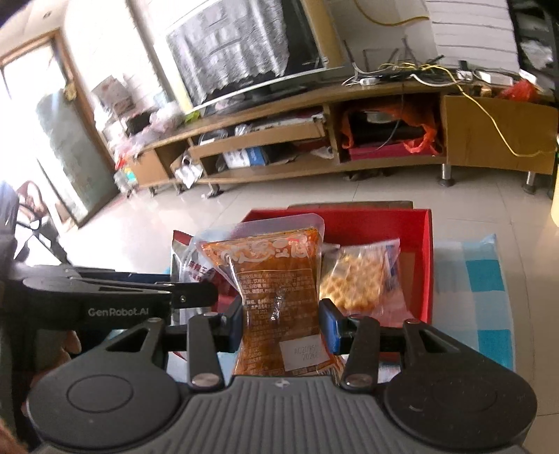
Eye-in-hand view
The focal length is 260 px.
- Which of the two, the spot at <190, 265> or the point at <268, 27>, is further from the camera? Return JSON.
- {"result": "point at <268, 27>"}
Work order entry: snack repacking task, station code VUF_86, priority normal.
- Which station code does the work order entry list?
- The station code listed is VUF_86.
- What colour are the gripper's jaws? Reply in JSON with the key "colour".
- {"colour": "black"}
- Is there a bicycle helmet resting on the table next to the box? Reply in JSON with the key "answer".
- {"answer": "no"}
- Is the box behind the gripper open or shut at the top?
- The box is open at the top.
